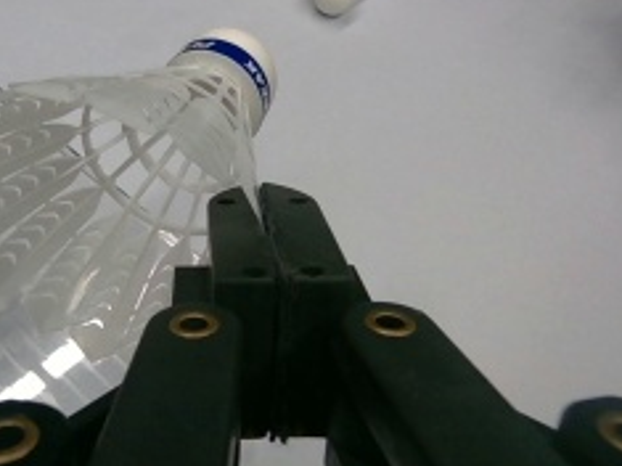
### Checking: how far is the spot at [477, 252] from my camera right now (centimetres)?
30.4

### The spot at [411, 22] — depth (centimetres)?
41.9

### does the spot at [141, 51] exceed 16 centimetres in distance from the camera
yes

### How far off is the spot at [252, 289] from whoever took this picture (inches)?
3.3

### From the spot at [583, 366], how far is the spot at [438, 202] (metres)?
0.103

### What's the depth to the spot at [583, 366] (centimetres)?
27.7

